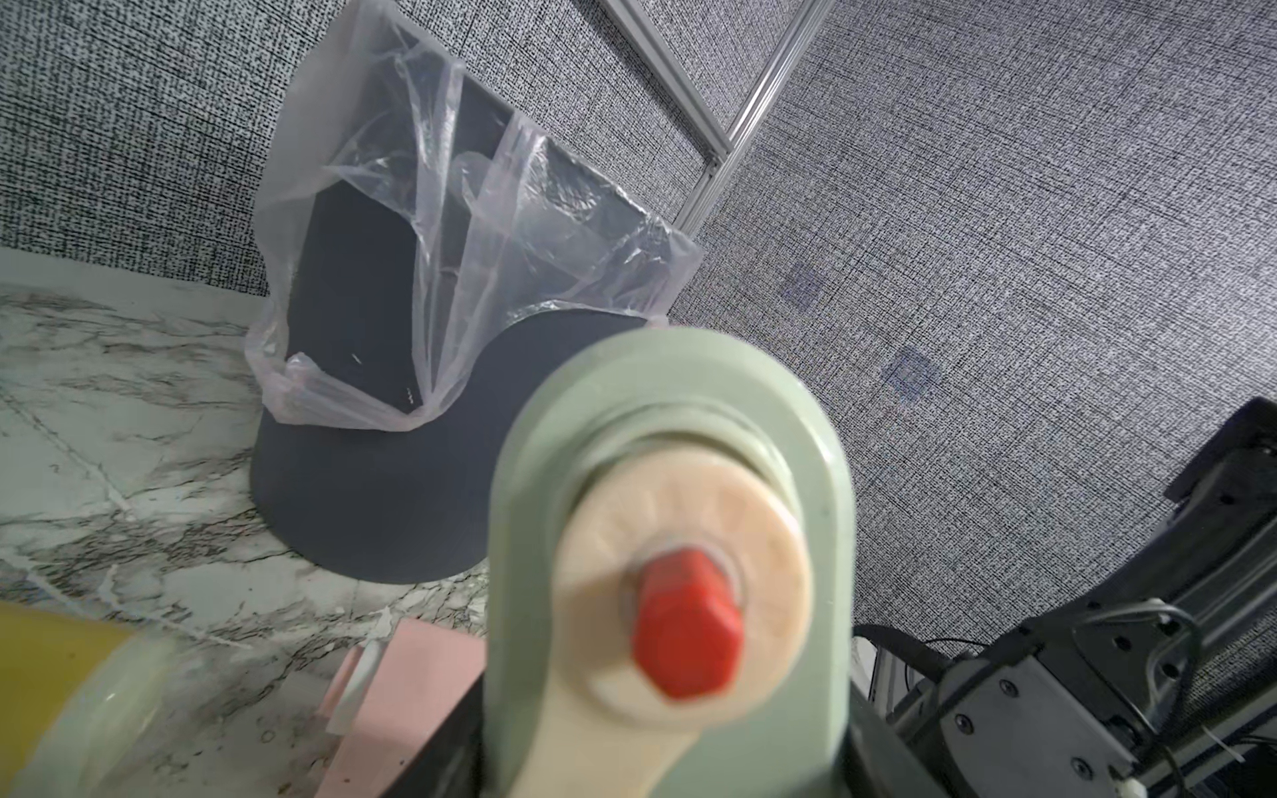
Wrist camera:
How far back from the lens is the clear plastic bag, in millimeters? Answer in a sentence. The depth of the clear plastic bag is 199 millimeters.
